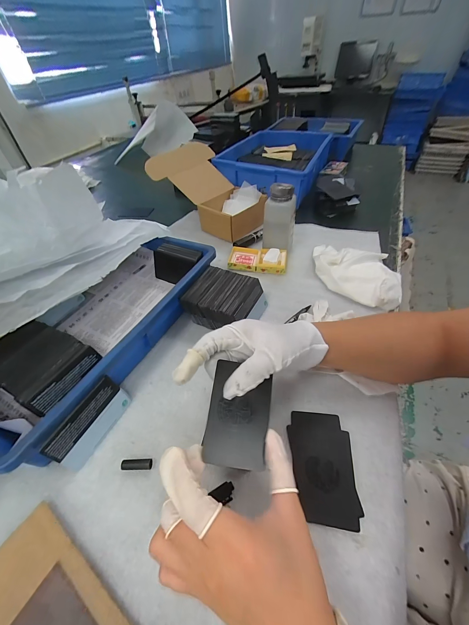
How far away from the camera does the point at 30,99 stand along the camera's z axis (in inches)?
58.50

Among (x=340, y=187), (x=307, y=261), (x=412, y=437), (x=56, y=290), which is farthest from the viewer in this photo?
(x=412, y=437)

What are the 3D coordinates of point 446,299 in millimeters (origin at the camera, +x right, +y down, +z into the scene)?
(1194, -76, 1432)

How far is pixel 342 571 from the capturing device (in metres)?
0.206

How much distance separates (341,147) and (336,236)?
429mm

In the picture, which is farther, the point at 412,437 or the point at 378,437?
the point at 412,437

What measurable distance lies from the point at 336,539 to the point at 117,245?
1.509ft

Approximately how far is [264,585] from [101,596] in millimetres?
152

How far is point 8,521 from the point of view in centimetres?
24.3

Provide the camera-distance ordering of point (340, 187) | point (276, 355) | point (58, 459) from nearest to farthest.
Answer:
point (276, 355)
point (58, 459)
point (340, 187)

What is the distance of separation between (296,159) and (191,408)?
0.746 metres

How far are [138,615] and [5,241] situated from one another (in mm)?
380

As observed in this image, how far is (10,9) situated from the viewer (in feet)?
4.393

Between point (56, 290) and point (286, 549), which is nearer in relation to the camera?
point (286, 549)

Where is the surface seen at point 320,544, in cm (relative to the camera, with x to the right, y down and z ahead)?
(7.4, 20.0, 21.8)

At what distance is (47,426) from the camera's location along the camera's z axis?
24.4cm

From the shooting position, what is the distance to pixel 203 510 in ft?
0.510

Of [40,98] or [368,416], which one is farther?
[40,98]

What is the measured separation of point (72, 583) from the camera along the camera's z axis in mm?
207

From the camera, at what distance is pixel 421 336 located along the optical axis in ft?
0.931

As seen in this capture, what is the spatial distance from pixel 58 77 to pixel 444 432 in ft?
9.213

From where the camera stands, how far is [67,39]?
5.007 ft

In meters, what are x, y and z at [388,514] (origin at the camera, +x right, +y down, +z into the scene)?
(0.141, 0.184, 0.232)
